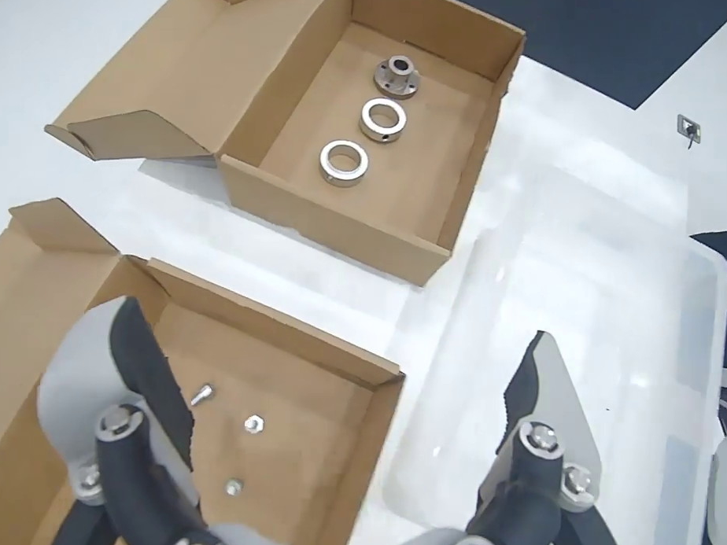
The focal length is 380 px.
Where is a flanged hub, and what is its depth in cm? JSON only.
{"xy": [400, 75], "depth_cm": 42.4}
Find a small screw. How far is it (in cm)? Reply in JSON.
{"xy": [201, 393], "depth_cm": 31.3}
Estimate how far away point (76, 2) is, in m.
1.337
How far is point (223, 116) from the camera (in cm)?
33.4
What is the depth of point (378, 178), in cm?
40.7
